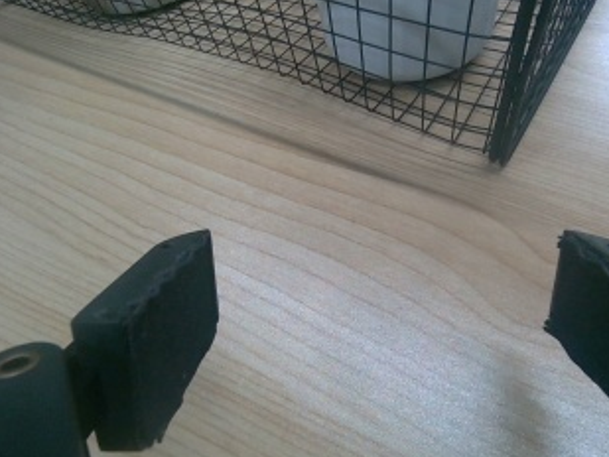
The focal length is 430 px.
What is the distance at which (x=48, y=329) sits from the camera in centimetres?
15.4

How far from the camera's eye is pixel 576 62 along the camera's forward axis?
18.8 centimetres

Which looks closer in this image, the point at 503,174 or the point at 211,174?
the point at 503,174

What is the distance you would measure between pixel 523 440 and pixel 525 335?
0.095 feet

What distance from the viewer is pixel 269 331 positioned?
13.8cm

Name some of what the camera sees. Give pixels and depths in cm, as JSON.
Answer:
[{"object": "mug", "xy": [403, 30], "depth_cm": 17.3}]

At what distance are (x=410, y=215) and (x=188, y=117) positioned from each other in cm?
12.1

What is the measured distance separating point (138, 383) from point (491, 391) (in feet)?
0.305

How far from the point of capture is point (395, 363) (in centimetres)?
12.4

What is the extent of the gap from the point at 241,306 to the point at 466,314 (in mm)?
73

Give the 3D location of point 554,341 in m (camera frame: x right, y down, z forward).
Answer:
(0.073, 0.033, 0.118)

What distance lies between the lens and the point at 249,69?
0.745 feet

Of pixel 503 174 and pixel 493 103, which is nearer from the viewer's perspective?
pixel 503 174

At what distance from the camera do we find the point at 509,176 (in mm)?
156

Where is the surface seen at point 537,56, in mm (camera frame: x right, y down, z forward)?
(73, -54, 128)

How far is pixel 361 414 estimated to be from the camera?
0.387 feet

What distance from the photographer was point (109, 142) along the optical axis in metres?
0.211

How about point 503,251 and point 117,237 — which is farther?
point 117,237
